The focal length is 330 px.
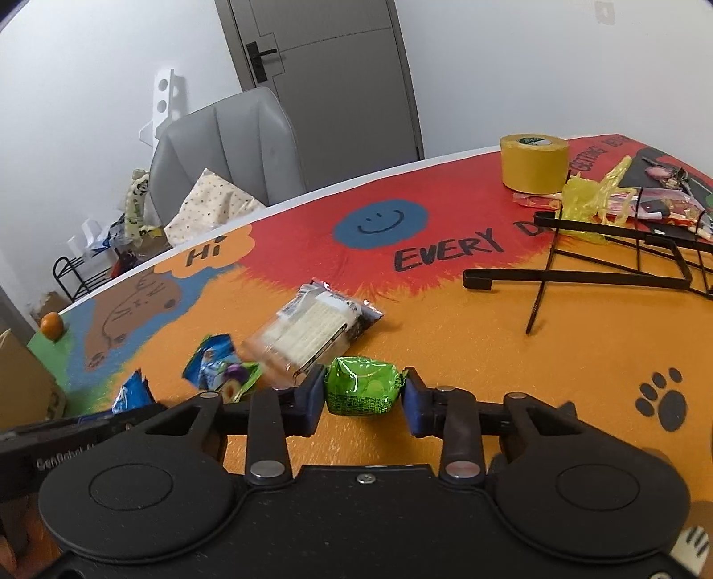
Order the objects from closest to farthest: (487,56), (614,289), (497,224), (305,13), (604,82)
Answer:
1. (614,289)
2. (497,224)
3. (604,82)
4. (487,56)
5. (305,13)

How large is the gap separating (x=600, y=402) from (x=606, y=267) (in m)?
0.12

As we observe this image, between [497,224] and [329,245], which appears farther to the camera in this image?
[329,245]

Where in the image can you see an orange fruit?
[51, 325]

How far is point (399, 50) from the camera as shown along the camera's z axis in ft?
4.73

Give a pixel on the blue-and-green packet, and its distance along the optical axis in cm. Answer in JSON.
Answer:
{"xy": [219, 368], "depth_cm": 19.0}

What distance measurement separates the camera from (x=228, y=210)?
33.29 inches

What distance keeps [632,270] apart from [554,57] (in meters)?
0.72

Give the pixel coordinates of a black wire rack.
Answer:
(624, 263)

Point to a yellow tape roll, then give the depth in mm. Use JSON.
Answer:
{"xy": [534, 163], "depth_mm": 293}

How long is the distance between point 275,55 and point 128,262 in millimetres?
1460

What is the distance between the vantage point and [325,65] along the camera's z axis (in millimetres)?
1434

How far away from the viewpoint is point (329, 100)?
5.122 ft

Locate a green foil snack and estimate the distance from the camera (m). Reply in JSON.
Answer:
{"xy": [361, 391], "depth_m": 0.127}

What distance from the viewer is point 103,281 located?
1741mm

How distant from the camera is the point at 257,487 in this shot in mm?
52

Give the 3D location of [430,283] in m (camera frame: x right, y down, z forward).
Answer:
(0.049, -0.009, 0.249)

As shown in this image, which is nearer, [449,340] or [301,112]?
[449,340]

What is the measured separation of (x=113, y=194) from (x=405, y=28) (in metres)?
1.88

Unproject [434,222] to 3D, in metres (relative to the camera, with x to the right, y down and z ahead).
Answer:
(0.066, -0.069, 0.312)

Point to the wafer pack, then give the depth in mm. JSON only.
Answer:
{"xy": [312, 332], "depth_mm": 202}

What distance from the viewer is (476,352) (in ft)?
0.64

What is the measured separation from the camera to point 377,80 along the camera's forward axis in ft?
5.05
